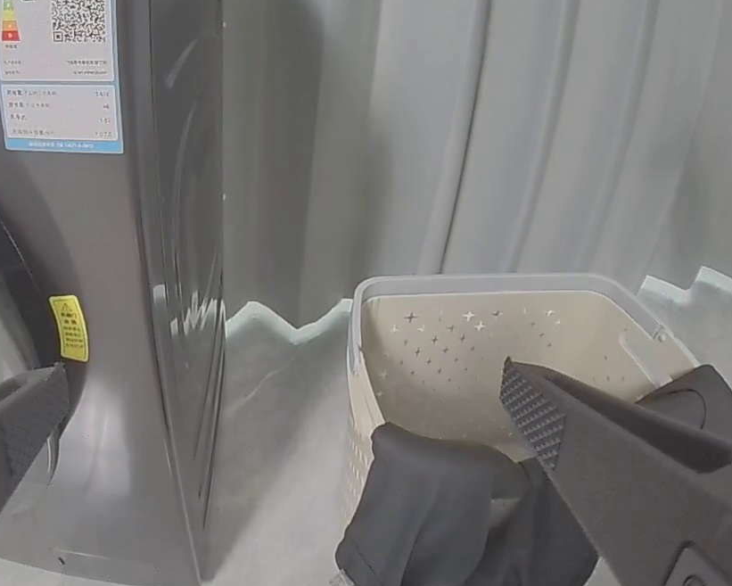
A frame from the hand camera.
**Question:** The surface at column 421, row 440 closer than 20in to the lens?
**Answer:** yep

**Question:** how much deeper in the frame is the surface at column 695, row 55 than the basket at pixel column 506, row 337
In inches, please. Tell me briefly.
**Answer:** 5.0in more distance.

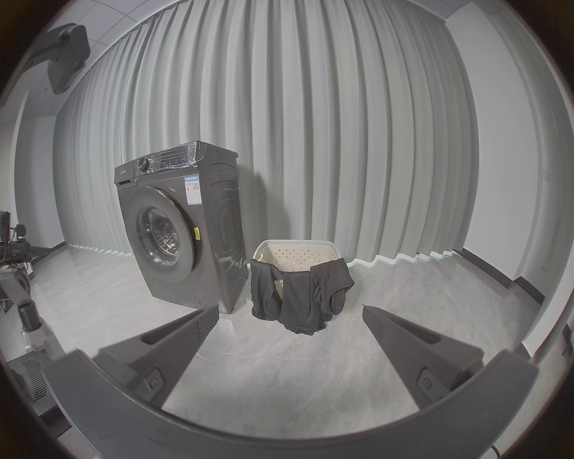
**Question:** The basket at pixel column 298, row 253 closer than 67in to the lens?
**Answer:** yep

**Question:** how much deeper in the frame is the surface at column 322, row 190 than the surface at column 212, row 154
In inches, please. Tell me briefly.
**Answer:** 18.3in more distance.

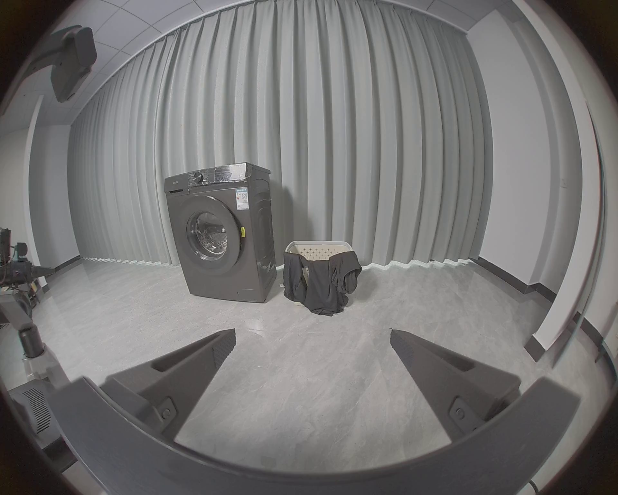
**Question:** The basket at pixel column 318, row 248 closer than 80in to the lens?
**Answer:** yep

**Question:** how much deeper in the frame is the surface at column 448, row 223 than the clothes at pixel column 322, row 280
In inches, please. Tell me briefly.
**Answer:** 17.0in more distance.

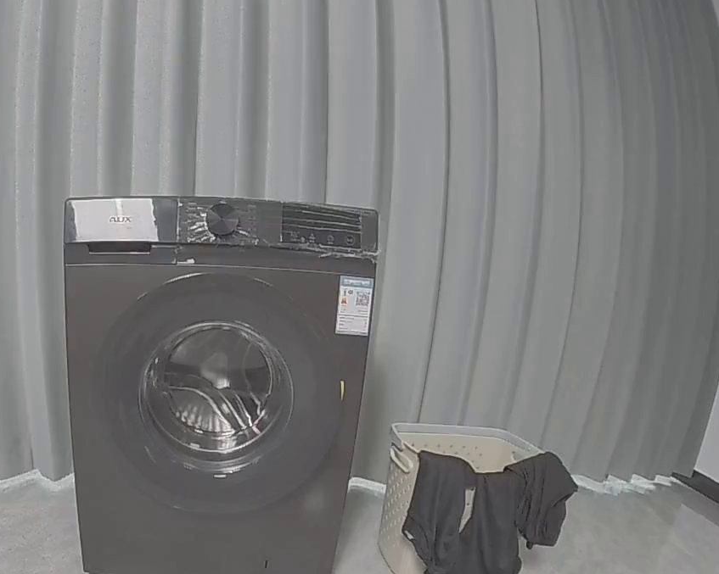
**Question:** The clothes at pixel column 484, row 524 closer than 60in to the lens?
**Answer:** yep

